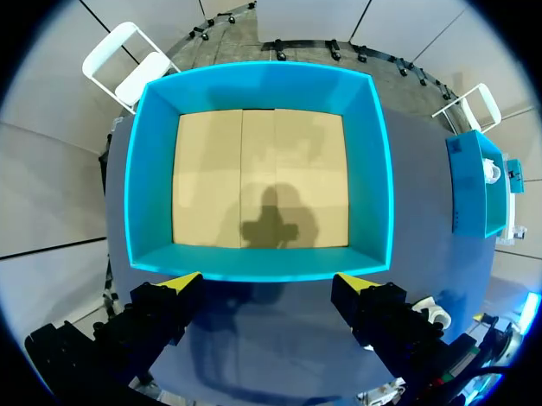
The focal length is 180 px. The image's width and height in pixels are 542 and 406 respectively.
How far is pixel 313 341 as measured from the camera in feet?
1.109

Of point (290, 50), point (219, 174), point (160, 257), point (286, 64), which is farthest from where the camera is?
point (290, 50)

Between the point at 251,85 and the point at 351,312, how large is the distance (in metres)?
0.323

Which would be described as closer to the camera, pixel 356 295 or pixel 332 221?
pixel 356 295

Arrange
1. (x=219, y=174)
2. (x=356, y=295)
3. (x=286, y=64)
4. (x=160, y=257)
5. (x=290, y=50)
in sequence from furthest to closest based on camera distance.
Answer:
(x=290, y=50) → (x=219, y=174) → (x=160, y=257) → (x=286, y=64) → (x=356, y=295)

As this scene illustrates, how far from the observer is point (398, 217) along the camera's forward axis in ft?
1.140

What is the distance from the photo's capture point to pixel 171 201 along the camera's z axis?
33.5 centimetres

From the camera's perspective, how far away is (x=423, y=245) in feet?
1.140

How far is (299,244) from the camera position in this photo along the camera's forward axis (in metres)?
0.337

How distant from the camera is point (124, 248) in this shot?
335 millimetres

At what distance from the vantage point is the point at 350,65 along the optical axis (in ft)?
3.865

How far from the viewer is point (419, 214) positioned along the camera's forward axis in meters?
0.349

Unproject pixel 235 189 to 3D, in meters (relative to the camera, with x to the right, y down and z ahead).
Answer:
(-0.066, -0.025, 0.338)

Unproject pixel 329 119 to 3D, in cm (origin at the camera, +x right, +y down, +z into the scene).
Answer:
(12.4, -17.6, 34.3)

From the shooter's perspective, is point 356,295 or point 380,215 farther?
point 380,215

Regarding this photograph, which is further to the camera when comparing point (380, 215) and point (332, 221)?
point (332, 221)

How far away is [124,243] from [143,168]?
243 millimetres

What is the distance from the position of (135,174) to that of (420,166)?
0.609 metres

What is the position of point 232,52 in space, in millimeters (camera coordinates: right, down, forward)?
(-317, -1277, 1130)

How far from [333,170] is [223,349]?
48.9cm

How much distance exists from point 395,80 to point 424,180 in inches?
64.65

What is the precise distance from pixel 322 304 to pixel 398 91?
1890 mm

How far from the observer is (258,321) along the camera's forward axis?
0.338 meters
